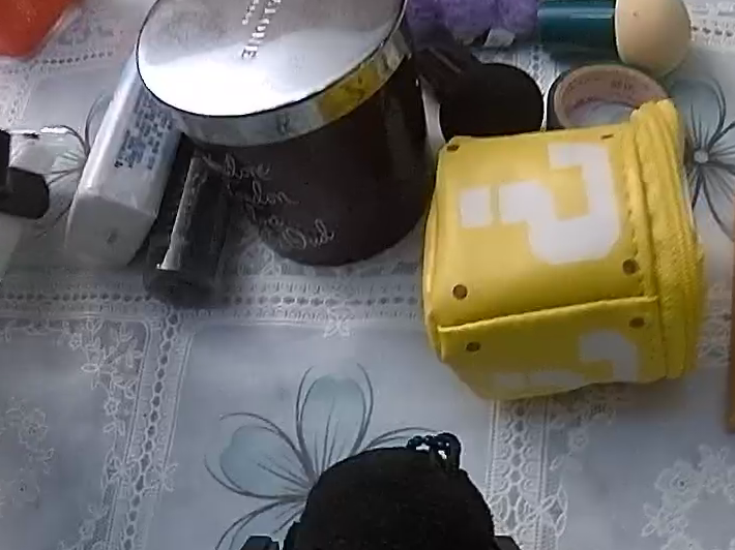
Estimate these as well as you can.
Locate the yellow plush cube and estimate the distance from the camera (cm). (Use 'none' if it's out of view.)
(x=557, y=251), 19 cm
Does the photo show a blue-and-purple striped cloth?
Nope.
